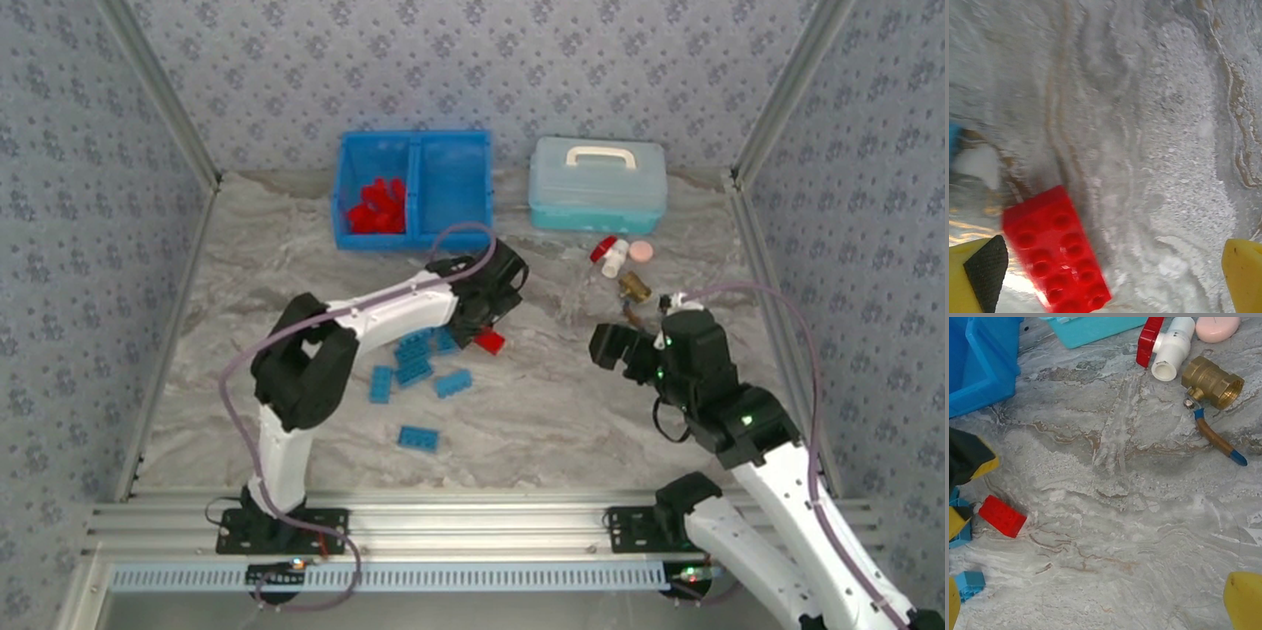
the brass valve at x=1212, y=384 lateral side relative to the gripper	right
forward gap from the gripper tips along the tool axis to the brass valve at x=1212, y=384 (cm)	23.2
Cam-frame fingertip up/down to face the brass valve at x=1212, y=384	up
